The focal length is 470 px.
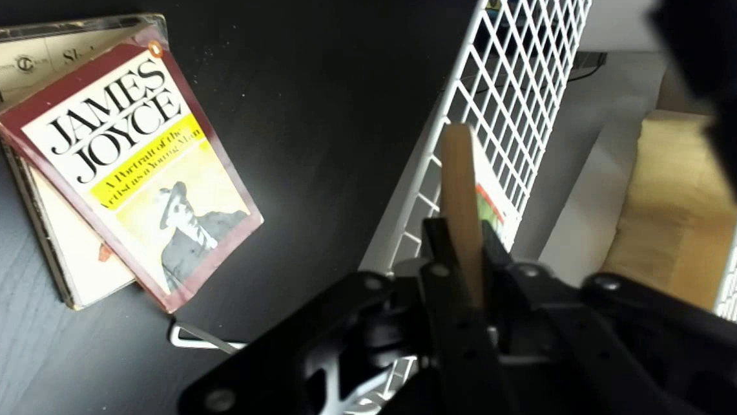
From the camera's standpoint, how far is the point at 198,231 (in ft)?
1.193

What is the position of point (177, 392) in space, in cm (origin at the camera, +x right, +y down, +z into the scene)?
(-17.0, 16.4, 42.3)

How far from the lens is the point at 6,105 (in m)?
0.250

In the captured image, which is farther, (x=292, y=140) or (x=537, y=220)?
(x=537, y=220)

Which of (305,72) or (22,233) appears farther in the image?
(305,72)

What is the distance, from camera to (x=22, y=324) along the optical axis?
11.94 inches

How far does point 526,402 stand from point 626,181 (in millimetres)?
887

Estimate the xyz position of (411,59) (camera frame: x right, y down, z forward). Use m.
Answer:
(0.057, -0.195, 0.623)

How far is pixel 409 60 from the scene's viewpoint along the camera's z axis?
2.037 ft

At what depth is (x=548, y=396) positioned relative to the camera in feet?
0.285

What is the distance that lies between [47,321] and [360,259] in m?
0.376

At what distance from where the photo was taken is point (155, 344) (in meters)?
0.392

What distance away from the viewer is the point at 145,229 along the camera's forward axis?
0.327 meters

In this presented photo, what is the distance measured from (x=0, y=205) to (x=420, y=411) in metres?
0.301

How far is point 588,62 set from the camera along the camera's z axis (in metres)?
1.136

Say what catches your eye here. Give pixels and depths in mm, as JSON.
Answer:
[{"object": "book", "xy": [460, 179], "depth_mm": 161}, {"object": "bottom shelf", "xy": [525, 76], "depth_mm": 433}]

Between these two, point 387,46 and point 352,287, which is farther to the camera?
point 387,46

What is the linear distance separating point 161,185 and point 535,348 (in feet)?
0.957
